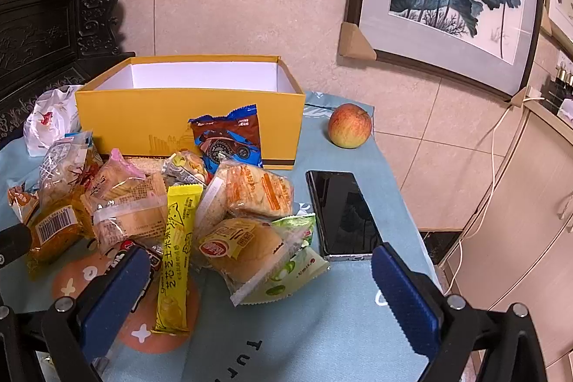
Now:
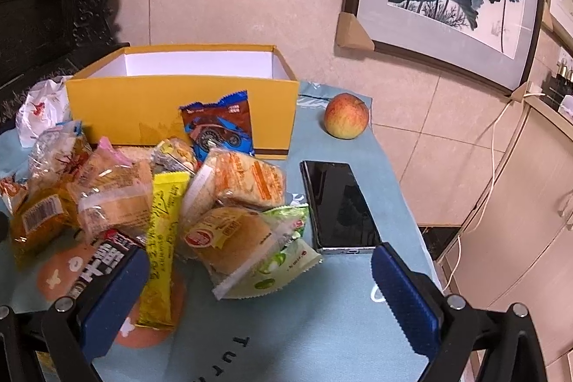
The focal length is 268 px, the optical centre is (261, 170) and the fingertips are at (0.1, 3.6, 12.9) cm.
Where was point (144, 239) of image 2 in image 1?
[160, 249]
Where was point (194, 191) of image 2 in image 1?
[207, 203]
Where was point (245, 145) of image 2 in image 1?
[254, 157]
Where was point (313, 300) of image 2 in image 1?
[320, 305]
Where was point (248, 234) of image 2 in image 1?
[261, 244]
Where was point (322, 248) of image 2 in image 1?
[328, 255]
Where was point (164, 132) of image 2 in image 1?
[173, 143]
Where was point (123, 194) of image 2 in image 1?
[139, 206]
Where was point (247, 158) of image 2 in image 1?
[257, 170]
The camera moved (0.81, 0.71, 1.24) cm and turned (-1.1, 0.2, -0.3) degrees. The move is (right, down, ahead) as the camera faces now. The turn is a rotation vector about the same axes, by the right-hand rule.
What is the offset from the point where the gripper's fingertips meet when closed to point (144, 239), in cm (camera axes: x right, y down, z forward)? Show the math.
In image 1: (160, 249)
Lens distortion: too large to triangulate
Depth by eye ≈ 22.1 cm
Right of the camera ≈ -10.6 cm
Down from the camera ≈ 6.3 cm
Offset = (right, down, depth) - fingertips = (-10.6, 6.3, 22.1) - (0.1, 3.6, 12.9) = (-10.7, 2.7, 9.2) cm
Between the fingers? no
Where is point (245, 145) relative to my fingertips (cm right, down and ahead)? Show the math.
In image 1: (254, 157)
Lens distortion: small
Without the rotation = (254, 157) rotated by (1.1, -0.2, 0.3) degrees = (253, 152)
Disparity in x = 253 - 245 = 8 px, too small to triangulate
Depth by eye ≈ 30.5 cm
Right of the camera = (x - centre x) × depth / focal length = (245 - 261) × 30.5 / 268 = -1.8 cm
Down from the camera = (y - centre y) × depth / focal length = (145 - 170) × 30.5 / 268 = -2.8 cm
Offset = (right, down, depth) - fingertips = (-1.8, -2.8, 30.5) - (0.1, 3.6, 12.9) = (-1.9, -6.4, 17.6) cm
Between the fingers? no
